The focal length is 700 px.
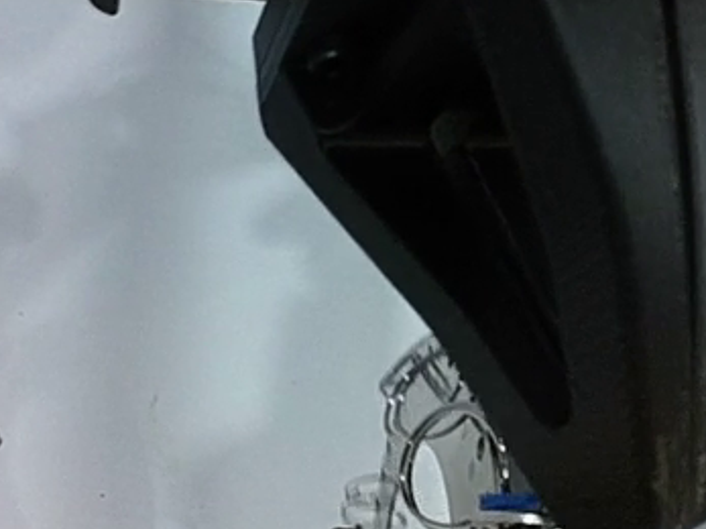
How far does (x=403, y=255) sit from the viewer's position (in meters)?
0.09

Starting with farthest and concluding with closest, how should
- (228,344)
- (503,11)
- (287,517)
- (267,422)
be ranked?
(228,344)
(267,422)
(287,517)
(503,11)

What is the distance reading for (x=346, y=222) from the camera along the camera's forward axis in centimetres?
9.4

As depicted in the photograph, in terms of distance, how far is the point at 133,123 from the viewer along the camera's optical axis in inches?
19.53

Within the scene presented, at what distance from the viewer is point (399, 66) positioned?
8.3 cm

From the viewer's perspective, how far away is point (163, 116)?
0.51 meters

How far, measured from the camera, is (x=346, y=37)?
8.7cm

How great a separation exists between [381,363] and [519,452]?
0.34 metres

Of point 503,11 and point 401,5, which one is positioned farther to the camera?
point 401,5

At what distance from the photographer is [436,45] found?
0.08m

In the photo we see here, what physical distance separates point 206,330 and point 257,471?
3.59 inches

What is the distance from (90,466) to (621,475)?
33.9 centimetres

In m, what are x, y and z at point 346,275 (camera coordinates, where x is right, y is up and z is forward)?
(-0.004, -0.007, 0.449)

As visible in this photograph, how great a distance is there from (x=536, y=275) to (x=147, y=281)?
1.206 ft

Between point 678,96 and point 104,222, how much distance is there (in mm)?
426

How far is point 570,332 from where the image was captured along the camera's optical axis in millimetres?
63

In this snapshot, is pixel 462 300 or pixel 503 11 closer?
pixel 503 11

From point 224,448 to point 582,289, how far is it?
334mm

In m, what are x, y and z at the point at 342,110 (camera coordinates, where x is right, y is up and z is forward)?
(-0.001, 0.020, 0.092)

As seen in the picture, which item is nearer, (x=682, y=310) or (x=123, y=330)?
(x=682, y=310)

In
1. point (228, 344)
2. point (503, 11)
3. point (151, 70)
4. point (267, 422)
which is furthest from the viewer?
point (151, 70)

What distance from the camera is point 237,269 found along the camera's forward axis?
43.8cm

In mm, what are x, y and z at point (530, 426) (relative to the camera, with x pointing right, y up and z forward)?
(19, -18, 72)
